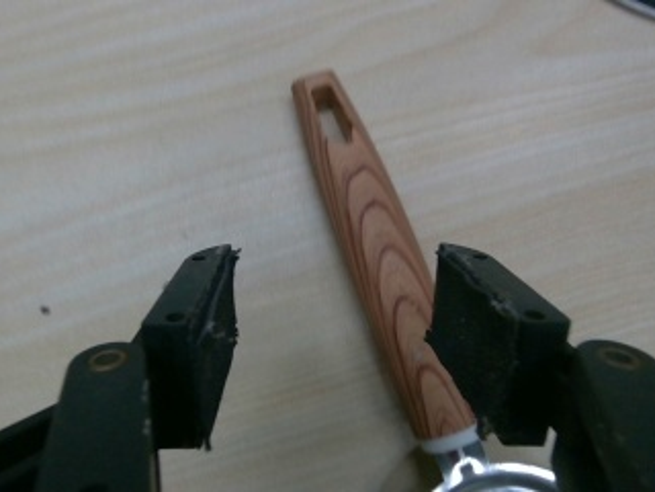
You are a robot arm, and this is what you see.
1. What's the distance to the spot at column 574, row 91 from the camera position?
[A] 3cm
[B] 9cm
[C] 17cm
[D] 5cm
[C] 17cm
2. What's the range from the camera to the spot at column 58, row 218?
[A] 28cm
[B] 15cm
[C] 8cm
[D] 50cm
[B] 15cm
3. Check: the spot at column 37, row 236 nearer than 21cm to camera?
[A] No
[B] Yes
[B] Yes
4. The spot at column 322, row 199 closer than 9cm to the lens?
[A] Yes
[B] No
[B] No
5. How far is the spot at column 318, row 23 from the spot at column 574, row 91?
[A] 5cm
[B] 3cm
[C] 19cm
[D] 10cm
[D] 10cm
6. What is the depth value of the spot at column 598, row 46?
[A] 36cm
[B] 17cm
[B] 17cm
